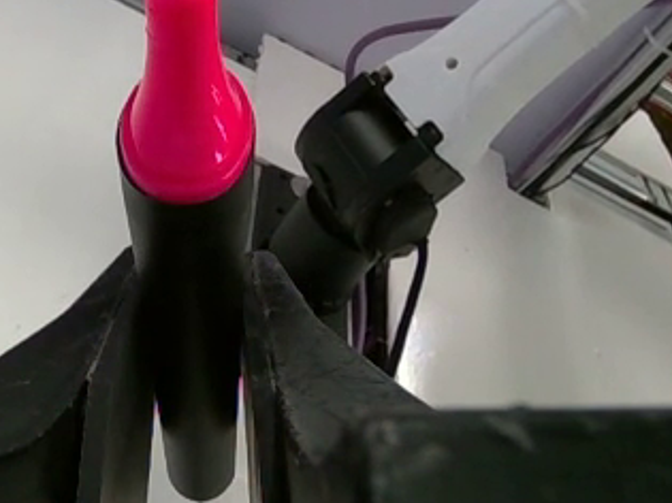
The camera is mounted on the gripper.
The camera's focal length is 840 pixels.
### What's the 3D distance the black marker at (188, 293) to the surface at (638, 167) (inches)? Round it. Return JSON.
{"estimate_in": 38}

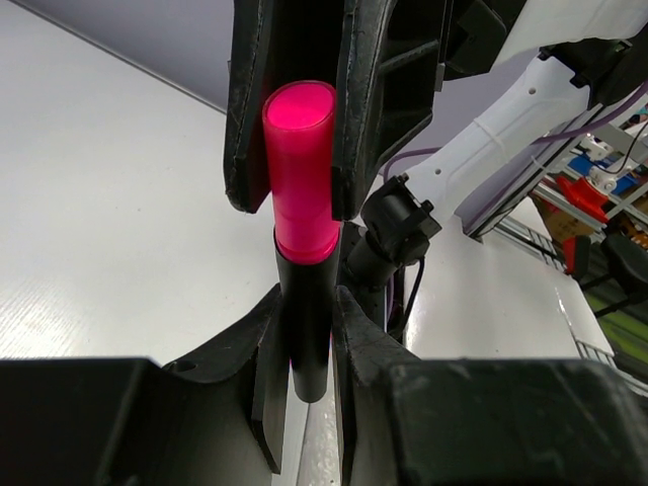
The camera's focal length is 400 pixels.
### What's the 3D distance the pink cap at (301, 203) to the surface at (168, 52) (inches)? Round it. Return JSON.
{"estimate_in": 28}

